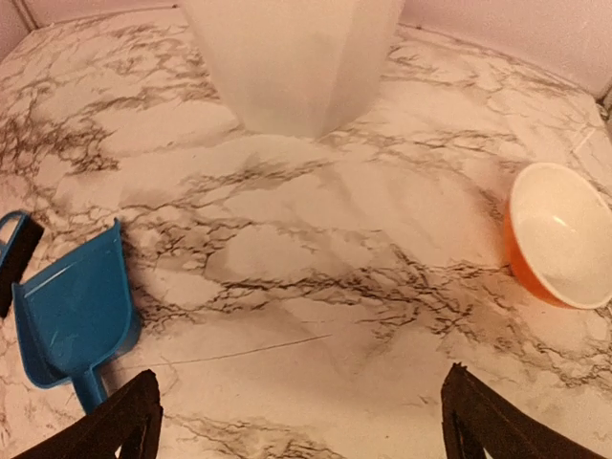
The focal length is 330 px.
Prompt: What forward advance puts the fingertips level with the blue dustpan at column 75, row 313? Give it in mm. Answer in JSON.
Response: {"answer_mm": 106}

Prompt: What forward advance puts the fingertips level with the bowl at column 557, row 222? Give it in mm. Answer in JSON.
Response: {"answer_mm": 135}

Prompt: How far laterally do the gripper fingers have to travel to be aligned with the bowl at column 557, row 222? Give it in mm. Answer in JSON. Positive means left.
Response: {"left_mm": -218}

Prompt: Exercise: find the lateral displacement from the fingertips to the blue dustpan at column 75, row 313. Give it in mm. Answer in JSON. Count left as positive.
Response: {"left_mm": 181}

